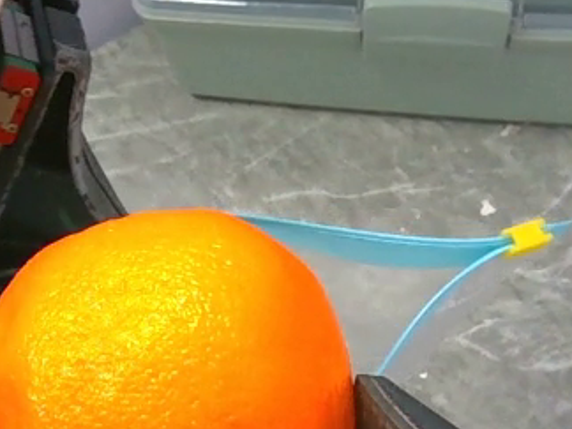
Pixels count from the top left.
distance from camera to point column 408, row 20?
19.8 in
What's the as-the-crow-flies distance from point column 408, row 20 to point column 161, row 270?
16.1 in
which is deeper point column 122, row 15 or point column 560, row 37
point column 122, row 15
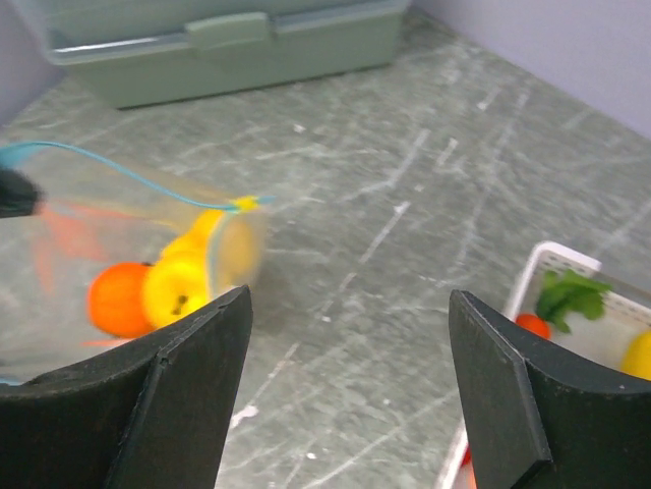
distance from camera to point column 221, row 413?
4.8 in
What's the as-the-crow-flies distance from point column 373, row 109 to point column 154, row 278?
14.3 in
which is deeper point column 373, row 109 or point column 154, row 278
point column 373, row 109
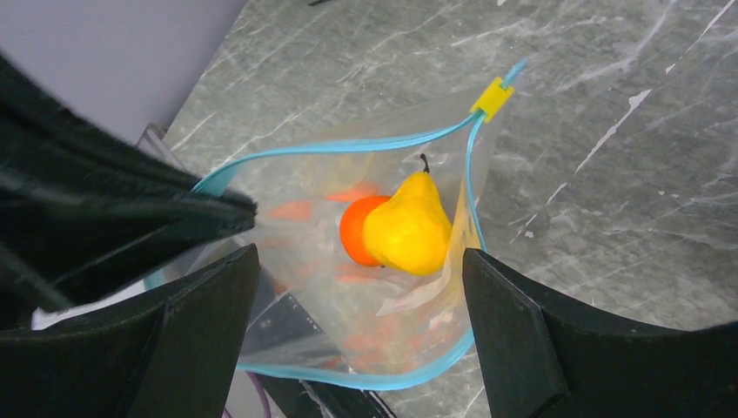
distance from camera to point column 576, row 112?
14.9 in
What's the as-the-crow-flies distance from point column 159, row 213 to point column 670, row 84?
16.9 in
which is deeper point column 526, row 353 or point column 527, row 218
point column 527, row 218
